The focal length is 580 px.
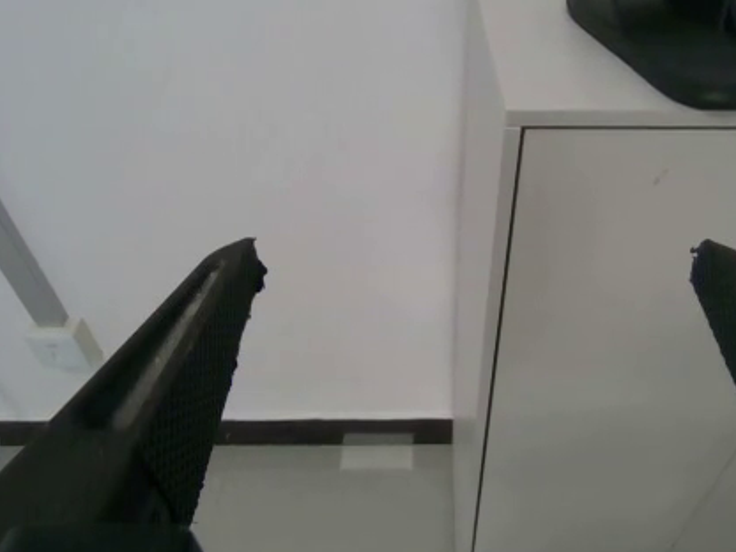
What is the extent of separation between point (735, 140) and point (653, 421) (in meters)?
0.262

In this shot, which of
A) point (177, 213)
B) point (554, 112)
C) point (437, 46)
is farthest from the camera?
point (177, 213)

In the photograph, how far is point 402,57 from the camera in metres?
0.536

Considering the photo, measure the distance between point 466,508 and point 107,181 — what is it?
518 mm

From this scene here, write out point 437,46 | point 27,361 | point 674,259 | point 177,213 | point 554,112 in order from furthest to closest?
1. point 27,361
2. point 177,213
3. point 437,46
4. point 674,259
5. point 554,112

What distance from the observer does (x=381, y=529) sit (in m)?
0.845

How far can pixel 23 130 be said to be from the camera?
2.017 feet

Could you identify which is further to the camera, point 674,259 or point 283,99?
point 283,99

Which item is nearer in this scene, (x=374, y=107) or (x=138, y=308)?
(x=374, y=107)

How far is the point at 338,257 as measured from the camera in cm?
69.1

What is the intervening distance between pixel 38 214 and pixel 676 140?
65.9 centimetres

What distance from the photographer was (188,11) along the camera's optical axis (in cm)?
53.0

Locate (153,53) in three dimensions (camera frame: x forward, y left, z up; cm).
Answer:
(55.5, 19.6, 20.5)

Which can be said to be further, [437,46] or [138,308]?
[138,308]

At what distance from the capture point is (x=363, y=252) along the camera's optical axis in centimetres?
68.4

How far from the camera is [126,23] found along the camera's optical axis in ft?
1.772

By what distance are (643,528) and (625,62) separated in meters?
0.507

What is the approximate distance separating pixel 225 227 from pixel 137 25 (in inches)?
8.72

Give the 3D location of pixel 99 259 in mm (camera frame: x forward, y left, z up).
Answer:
(720, 315, 20)

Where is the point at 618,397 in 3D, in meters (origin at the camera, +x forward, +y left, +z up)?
(0.435, -0.197, -0.095)

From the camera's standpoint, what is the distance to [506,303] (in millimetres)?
369

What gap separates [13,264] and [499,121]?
2.096 feet

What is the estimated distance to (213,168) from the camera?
62.9 centimetres
